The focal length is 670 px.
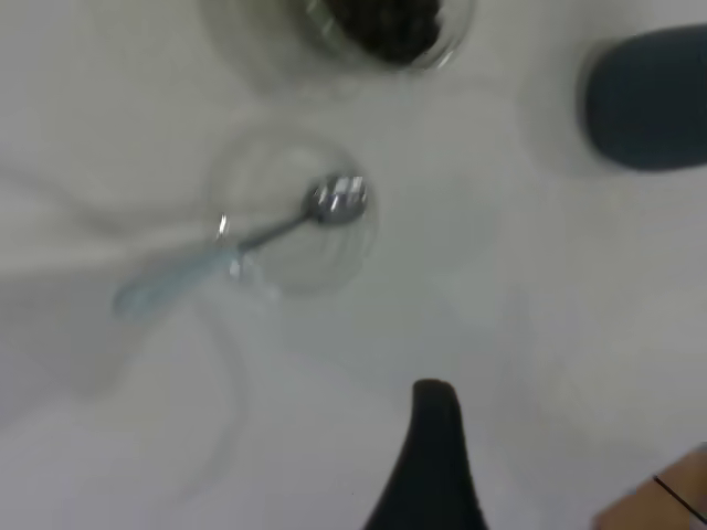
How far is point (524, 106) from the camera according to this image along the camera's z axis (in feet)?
1.42

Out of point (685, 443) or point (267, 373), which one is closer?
point (267, 373)

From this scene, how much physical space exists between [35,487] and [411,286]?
214 mm

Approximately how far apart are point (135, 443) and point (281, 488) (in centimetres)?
8.3

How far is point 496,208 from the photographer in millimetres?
426

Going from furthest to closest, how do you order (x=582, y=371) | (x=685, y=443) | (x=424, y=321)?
(x=685, y=443)
(x=582, y=371)
(x=424, y=321)

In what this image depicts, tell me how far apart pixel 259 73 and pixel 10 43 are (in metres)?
0.11

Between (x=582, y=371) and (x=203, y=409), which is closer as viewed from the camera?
(x=203, y=409)

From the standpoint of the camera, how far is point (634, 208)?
49.9 cm

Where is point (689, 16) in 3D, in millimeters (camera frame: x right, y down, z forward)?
(249, -195, 517)

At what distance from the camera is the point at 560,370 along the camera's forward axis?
47.0 centimetres

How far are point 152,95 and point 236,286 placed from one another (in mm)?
97

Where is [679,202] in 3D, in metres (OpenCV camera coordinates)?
(0.246, -0.055, 0.527)

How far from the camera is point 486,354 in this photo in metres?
0.43

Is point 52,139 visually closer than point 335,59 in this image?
Yes

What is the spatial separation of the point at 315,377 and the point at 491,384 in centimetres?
13.0

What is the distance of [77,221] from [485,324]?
0.25 m

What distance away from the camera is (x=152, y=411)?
315 millimetres

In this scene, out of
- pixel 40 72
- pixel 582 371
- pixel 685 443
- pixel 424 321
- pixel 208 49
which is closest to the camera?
pixel 40 72

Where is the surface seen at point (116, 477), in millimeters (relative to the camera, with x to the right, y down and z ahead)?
(-110, 93, 308)

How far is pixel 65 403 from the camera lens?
0.965 ft

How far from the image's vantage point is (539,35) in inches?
17.19

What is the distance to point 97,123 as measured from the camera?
295 millimetres
